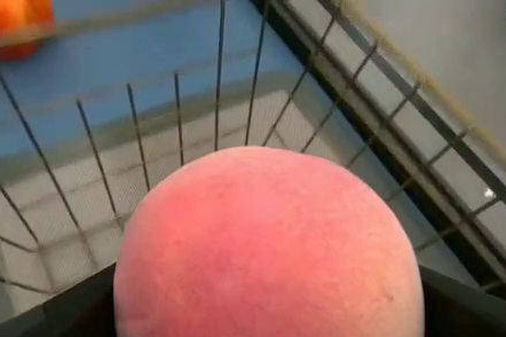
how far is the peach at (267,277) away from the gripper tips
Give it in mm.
40
